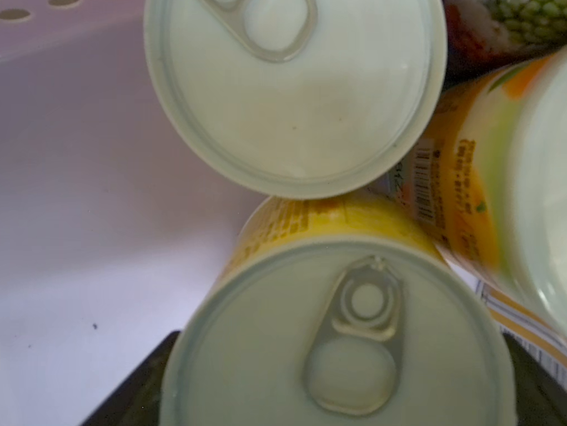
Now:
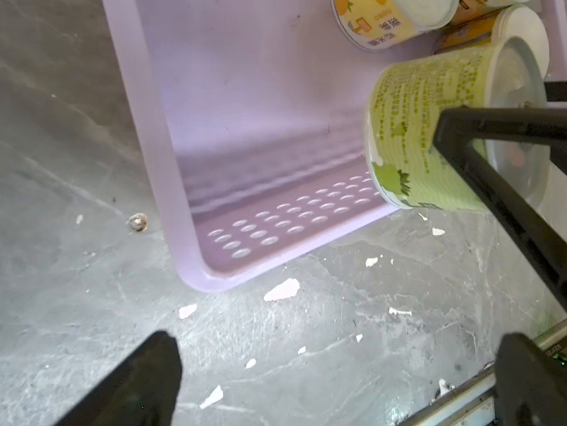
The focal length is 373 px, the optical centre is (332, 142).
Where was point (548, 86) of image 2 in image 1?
moved
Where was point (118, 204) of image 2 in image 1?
out of view
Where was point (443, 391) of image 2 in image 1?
out of view
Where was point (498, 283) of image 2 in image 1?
out of view
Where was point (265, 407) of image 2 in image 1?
out of view
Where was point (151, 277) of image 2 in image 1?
out of view
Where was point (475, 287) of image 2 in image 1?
out of view
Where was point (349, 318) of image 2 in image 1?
out of view
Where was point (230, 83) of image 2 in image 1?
out of view
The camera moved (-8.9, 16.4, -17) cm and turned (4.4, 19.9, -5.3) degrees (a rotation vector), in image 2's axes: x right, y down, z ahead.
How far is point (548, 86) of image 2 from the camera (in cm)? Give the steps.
Match in image 1: it moved, so can't triangulate
Estimated depth: about 19.2 cm
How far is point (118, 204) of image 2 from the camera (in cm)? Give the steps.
Match in image 1: out of view, so can't triangulate
Estimated depth: about 20.9 cm
